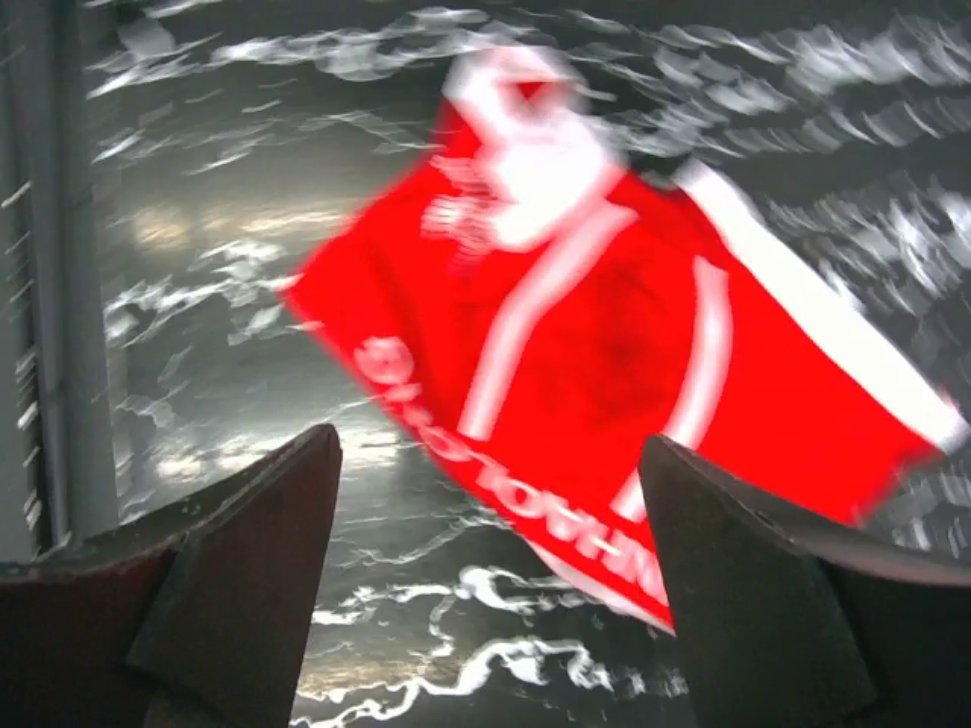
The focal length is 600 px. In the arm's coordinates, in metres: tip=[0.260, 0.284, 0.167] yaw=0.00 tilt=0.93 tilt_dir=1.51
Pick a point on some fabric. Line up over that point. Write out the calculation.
Fabric: at (543, 311)
Spot straight below the gripper: (463, 426)
Error right in the image ~ 0.040 m
Error up in the image ~ 0.055 m
Image right, in the arm's axes = (cos(yaw), sin(yaw)) = (cos(0.00), sin(0.00)) = (1.000, 0.000)
Image up, in the arm's axes = (-sin(yaw), cos(yaw)) = (0.000, 1.000)
Move = error right * image right + error up * image up = 0.040 * (1.000, 0.000) + 0.055 * (0.000, 1.000) = (0.040, 0.055) m
Goal = tip + move = (0.260, 0.284) + (0.040, 0.055) = (0.300, 0.339) m
Length of the move = sqrt(0.040**2 + 0.055**2) = 0.068 m
Lined up before the move (within 0.02 m)? 0.068 >= 0.02, so no
